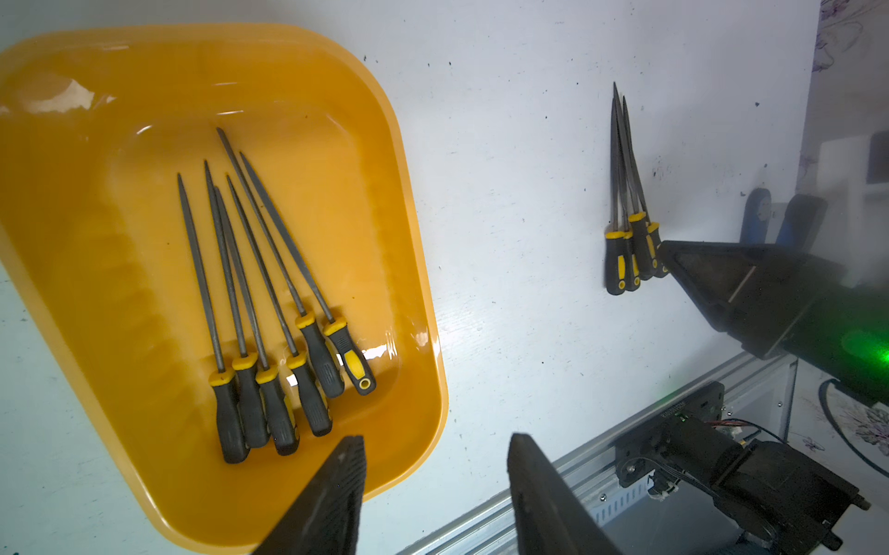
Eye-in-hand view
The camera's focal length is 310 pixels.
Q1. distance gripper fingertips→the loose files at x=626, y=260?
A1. Approx. 30.4 cm

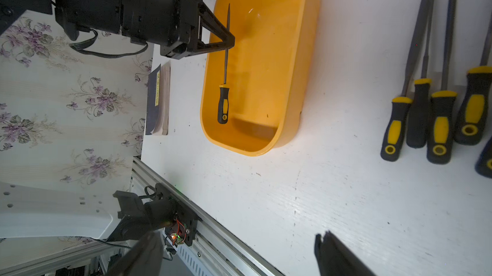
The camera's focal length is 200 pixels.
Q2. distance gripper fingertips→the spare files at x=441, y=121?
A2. Approx. 20.7 cm

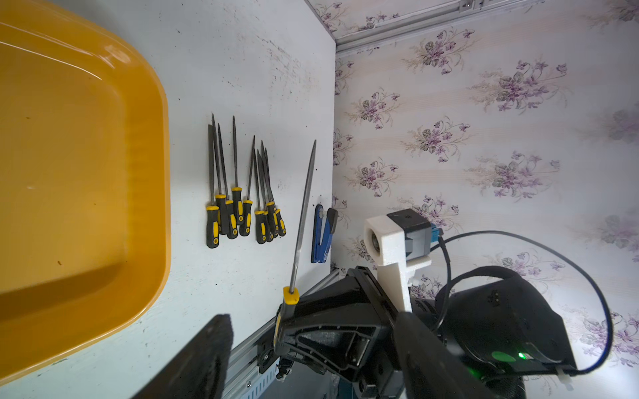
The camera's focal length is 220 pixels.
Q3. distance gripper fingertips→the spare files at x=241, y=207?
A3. Approx. 32.5 cm

